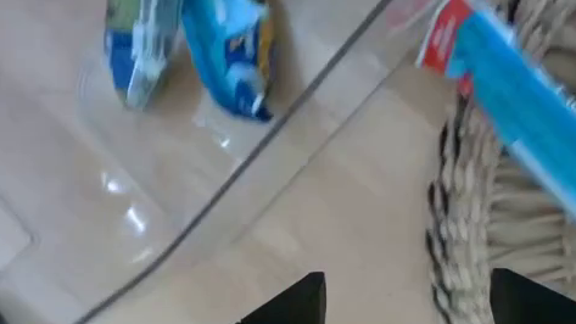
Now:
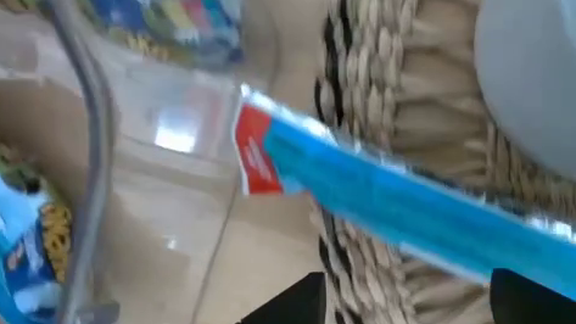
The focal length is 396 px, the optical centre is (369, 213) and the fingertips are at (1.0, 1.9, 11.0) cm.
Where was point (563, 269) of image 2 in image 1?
out of view
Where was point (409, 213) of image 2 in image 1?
[534, 118]
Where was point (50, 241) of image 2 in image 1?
[261, 43]
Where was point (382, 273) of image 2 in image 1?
[480, 168]
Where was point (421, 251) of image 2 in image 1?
[528, 153]
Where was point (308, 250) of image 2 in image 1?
[431, 131]
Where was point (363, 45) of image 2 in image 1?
out of view
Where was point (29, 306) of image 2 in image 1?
[233, 81]
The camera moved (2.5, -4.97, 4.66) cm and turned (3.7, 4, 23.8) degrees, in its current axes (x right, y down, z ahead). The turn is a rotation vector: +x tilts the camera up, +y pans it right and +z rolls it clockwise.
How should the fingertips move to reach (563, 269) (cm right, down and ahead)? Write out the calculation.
In image 1: out of view, so can't triangulate
Depth by eye ~ 12.1 cm
Right of the camera = (x - centre x) * depth / focal length = (563 - 369) * 12.1 / 396 = 5.9 cm
Down from the camera = (y - centre y) * depth / focal length = (269 - 213) * 12.1 / 396 = 1.7 cm
Offset = (right, down, depth) - fingertips = (5.9, 1.7, 12.1) - (1.0, 1.9, 11.0) = (4.9, -0.2, 1.1) cm
Would the fingertips close on that exact spot? maybe
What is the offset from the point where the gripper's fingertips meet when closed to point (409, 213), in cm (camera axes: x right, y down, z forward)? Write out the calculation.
In image 1: (534, 118)
Lens distortion: small
With the camera's turn undone = (534, 118) rotated by (-3.7, -4, -23.8) degrees = (456, 95)
Parallax in y = 95 - 213 = -118 px
Pixels from centre = 95 - 213 = -118 px
Depth = (focal length * move down - pixels from centre * move ahead) / parallax = (396 * (-4.97) - (-118) * 4.66) / (-118) = (-1968.12 - (-549.88)) / (-118) = -1418.24 / (-118) = 12.0 cm
Right of the camera = (x - centre x) * depth / focal length = (409 - 369) * 12.0 / 396 = 1.2 cm
Down from the camera = (y - centre y) * depth / focal length = (213 - 213) * 12.0 / 396 = 0.0 cm
Offset = (right, down, depth) - fingertips = (1.2, 0.0, 12.0) - (1.0, 1.9, 11.0) = (0.2, -1.9, 1.0) cm
Would the fingertips close on that exact spot? no
